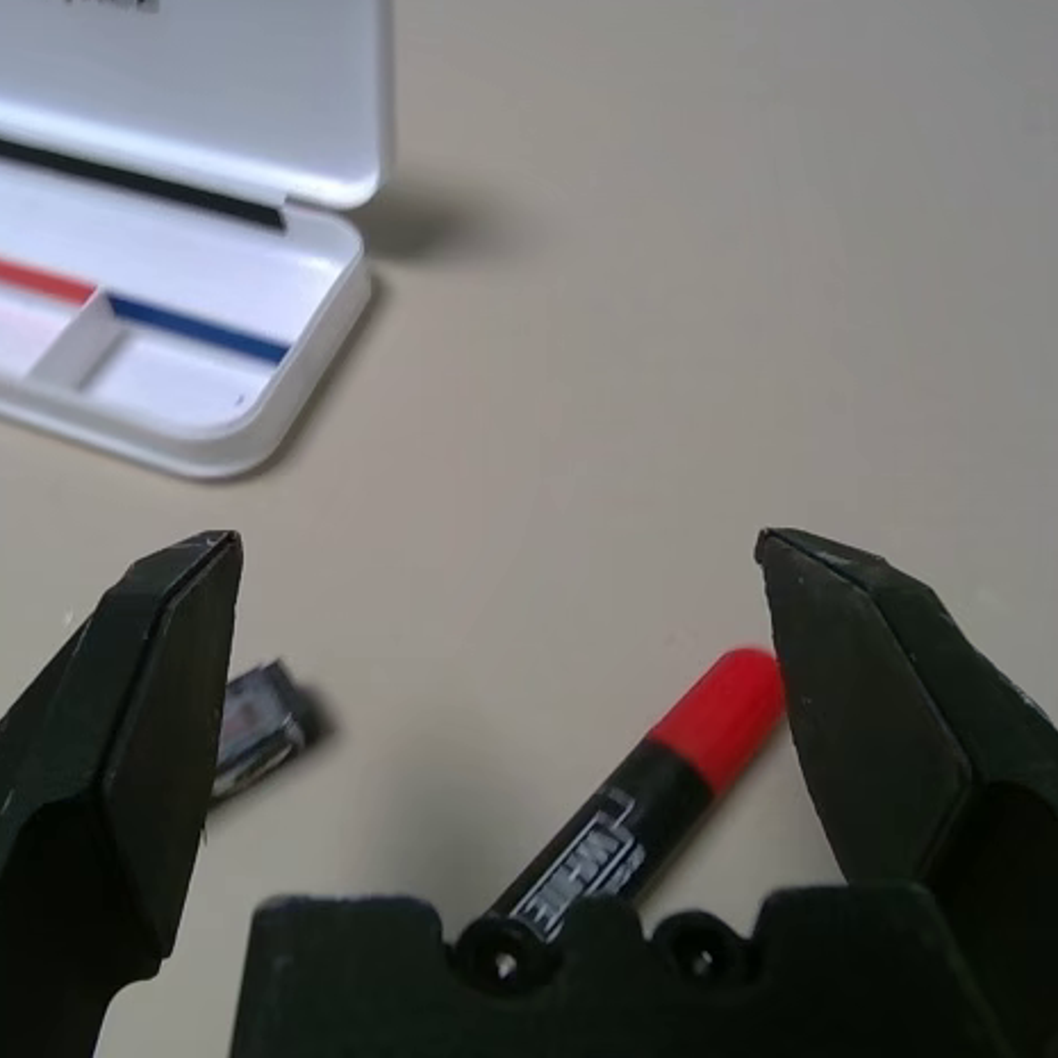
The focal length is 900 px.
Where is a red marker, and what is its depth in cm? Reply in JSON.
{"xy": [658, 795], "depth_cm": 16.2}
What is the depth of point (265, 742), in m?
0.174
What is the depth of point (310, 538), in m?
0.211
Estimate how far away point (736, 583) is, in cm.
19.8
